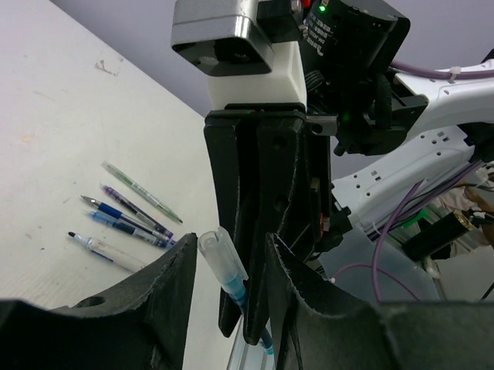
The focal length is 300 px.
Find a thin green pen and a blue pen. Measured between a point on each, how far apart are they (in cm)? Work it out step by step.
Thin green pen: at (110, 167), depth ≈ 44.2 cm
Blue pen: at (214, 244), depth ≈ 14.0 cm
Offset across the image ≈ 19.9 cm
Depth offset = 44.2 − 14.0 = 30.2 cm
Total distance = √(offset across the image² + depth offset²) = √(19.9² + 30.2²) = 36.2 cm
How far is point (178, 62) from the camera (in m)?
0.698
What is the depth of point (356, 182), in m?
0.452
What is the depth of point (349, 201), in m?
0.442
